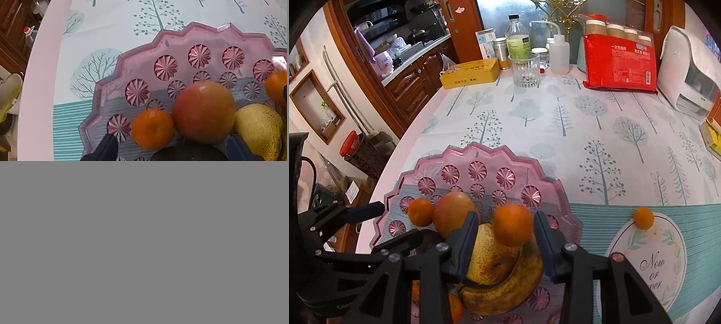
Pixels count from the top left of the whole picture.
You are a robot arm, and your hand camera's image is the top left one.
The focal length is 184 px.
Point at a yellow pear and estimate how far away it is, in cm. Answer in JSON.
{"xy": [260, 130], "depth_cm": 15.2}
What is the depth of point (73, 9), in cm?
30.9
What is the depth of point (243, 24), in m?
0.30
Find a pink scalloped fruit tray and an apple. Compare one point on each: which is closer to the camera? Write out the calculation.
Pink scalloped fruit tray: pixel (195, 36), depth ~ 20.3 cm
Apple: pixel (202, 112), depth ~ 16.2 cm
Compare the depths: 16.2 < 20.3
Answer: apple
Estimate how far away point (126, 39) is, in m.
0.28
